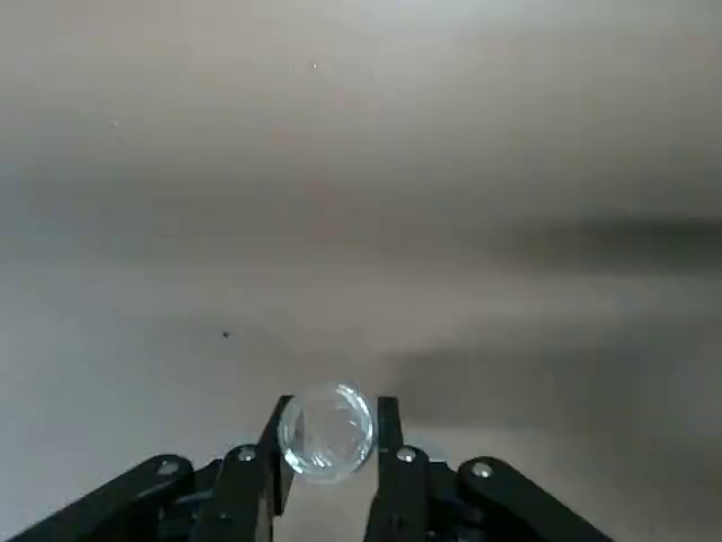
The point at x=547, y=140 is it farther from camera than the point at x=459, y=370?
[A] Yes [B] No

A

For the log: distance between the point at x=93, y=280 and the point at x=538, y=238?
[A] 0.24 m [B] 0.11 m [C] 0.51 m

A

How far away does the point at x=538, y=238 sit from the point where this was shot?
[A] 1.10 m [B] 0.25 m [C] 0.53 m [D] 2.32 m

B

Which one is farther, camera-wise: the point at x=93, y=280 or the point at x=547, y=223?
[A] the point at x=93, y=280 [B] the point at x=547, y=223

B

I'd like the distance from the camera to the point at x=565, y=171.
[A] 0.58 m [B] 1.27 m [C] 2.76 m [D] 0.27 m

D

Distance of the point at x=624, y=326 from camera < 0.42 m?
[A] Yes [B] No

A

